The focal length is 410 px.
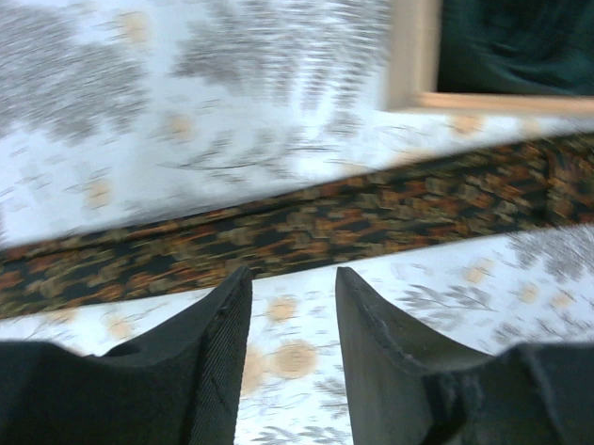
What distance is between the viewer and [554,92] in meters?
0.21

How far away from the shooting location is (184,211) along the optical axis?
0.820 feet

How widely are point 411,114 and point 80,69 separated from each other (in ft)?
0.65

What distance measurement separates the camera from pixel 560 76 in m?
0.21

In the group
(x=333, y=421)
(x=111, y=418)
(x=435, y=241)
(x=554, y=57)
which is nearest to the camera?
(x=111, y=418)

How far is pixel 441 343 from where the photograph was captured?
0.08m

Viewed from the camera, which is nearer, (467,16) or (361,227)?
(467,16)

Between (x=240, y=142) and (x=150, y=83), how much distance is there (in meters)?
0.06

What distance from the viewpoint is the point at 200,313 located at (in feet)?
0.32

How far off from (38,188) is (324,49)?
0.615ft

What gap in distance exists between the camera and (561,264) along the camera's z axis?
293 mm

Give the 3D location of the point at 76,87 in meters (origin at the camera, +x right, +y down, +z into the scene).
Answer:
(-0.125, -0.077, 0.229)

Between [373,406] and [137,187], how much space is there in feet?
0.67

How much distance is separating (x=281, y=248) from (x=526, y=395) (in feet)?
0.72

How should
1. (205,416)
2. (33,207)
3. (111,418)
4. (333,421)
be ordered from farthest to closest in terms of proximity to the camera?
(333,421), (33,207), (205,416), (111,418)

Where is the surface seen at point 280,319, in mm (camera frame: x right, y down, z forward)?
(-11, 65, 271)

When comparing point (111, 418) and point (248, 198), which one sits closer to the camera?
point (111, 418)

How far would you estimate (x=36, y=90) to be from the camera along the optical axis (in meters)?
0.23

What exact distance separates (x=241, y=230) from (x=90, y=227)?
0.296 ft

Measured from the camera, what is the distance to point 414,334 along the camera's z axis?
0.278 ft

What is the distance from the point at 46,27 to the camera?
0.22 m

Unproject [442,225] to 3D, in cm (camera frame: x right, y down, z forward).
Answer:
(9.6, 0.2, 26.6)

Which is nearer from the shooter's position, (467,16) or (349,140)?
(467,16)
